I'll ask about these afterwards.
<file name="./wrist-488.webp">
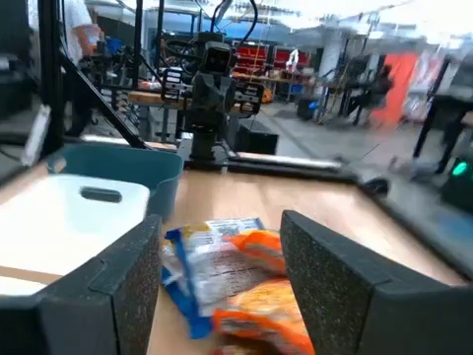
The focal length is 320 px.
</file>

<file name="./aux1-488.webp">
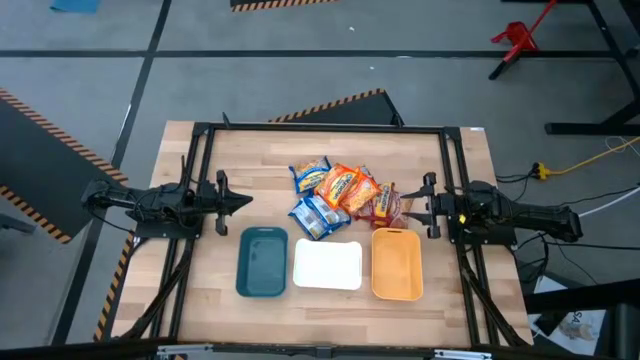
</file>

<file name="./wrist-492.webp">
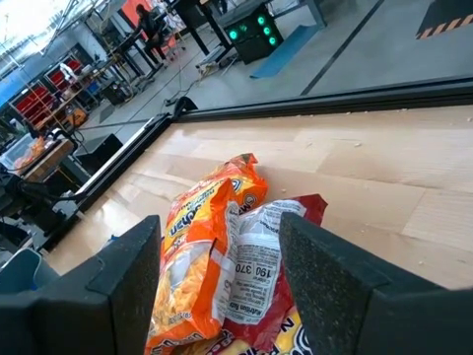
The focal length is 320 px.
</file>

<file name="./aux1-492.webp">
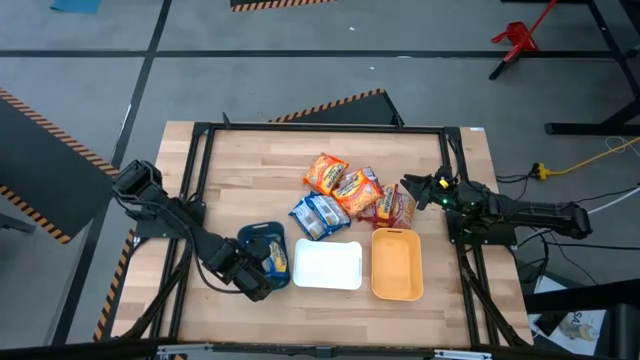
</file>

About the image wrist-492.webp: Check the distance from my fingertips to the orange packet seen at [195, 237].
14.5 cm
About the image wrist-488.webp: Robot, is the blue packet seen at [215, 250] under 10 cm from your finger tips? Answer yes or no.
No
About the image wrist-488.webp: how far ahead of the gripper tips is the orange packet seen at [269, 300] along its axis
11.3 cm
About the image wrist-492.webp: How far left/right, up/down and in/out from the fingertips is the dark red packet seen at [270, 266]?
Right: 4.5 cm, down: 7.9 cm and forward: 8.8 cm
